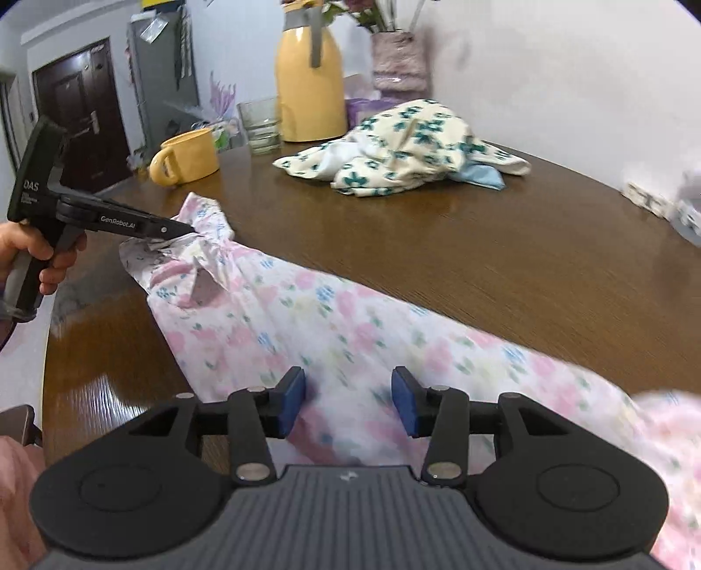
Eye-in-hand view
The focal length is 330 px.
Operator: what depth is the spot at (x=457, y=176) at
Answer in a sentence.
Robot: The picture puts the spot at (x=457, y=176) at a depth of 39.1 centimeters.
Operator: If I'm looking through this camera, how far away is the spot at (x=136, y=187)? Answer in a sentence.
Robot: From where the picture was taken, the spot at (x=136, y=187) is about 53.6 centimeters away.
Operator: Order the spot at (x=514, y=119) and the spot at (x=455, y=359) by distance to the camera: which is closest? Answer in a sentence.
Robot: Between the spot at (x=514, y=119) and the spot at (x=455, y=359), the lens is nearest to the spot at (x=455, y=359).
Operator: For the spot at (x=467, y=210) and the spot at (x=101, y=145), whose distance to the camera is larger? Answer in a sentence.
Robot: Between the spot at (x=467, y=210) and the spot at (x=101, y=145), the more distant from the lens is the spot at (x=101, y=145).
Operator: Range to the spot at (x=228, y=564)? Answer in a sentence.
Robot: The distance between the lens and the spot at (x=228, y=564) is 3.3 centimeters.
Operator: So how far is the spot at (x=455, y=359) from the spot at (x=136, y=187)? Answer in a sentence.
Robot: The segment joining the spot at (x=455, y=359) and the spot at (x=136, y=187) has a length of 67.0 centimeters.
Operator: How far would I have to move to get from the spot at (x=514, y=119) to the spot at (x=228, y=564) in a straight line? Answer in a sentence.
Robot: Measured point to point, the spot at (x=514, y=119) and the spot at (x=228, y=564) are 75.2 centimeters apart.
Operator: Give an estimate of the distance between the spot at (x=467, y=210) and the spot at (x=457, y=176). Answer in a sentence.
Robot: The segment joining the spot at (x=467, y=210) and the spot at (x=457, y=176) has a length of 8.4 centimeters.
